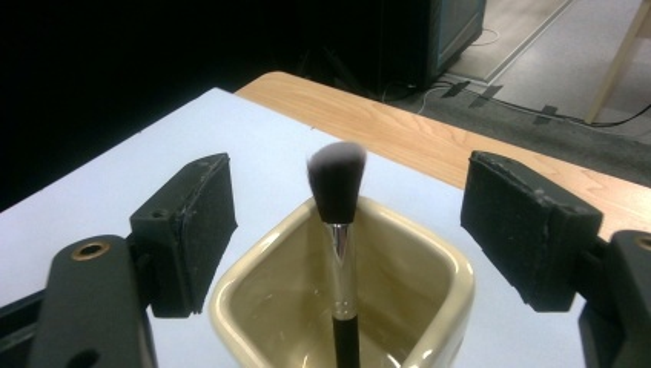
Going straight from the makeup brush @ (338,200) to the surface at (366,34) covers 55 inches.
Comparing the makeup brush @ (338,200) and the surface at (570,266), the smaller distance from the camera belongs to the surface at (570,266).
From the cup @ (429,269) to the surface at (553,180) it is 9 inches.
